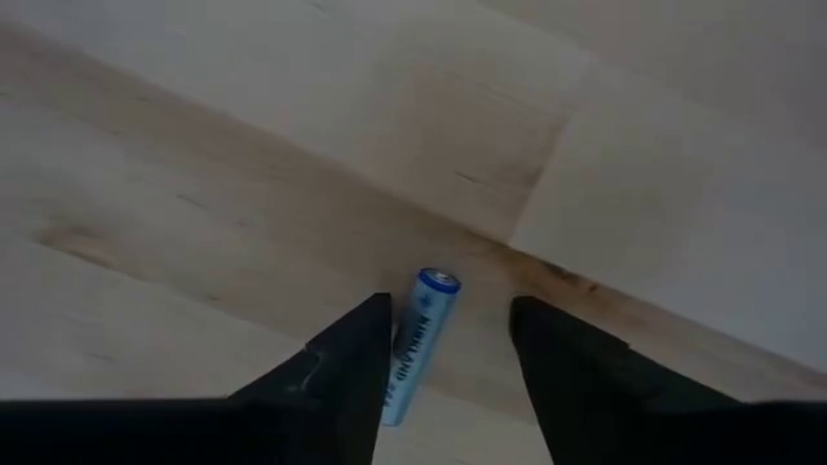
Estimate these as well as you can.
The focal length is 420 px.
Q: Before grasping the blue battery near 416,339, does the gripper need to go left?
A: yes
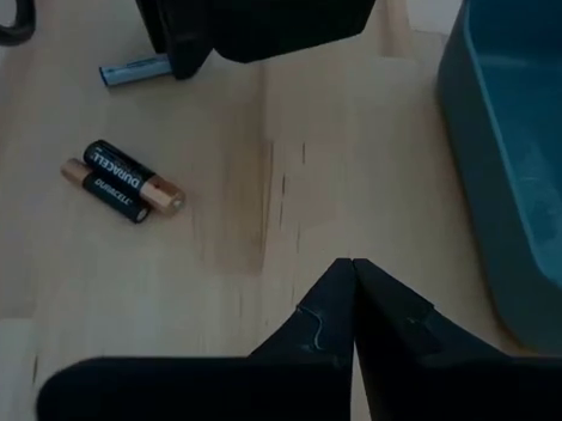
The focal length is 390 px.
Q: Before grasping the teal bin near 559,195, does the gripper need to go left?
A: no
